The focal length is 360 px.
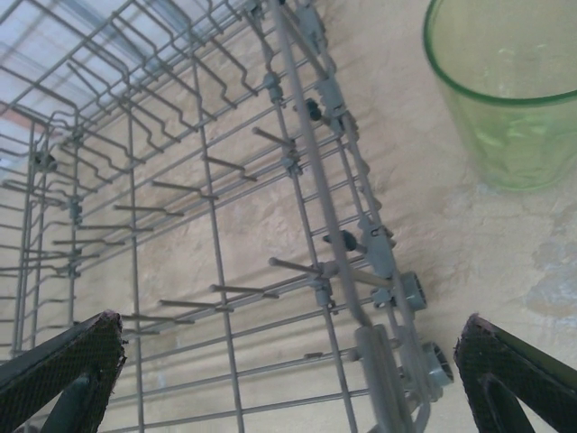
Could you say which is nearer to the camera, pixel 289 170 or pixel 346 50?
pixel 289 170

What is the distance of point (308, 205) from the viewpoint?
32.0cm

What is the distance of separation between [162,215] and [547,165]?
365 mm

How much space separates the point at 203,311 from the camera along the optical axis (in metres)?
0.35

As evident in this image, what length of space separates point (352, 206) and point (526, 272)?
5.15 inches

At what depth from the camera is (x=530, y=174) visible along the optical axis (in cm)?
19.6

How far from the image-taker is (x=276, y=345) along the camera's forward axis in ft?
0.99

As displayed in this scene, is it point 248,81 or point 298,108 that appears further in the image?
point 248,81

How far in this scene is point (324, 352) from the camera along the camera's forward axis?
0.914ft

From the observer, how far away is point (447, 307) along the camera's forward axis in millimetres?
244

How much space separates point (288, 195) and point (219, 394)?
0.19m

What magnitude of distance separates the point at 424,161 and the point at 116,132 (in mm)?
430

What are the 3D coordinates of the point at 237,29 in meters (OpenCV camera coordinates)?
(-0.058, -0.219, 0.418)

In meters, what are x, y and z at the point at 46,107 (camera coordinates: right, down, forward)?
(-0.392, -0.174, 0.575)

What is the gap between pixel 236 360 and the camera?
316mm

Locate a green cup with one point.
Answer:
(509, 90)

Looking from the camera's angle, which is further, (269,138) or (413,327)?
(269,138)

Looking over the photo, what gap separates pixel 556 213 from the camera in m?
0.23
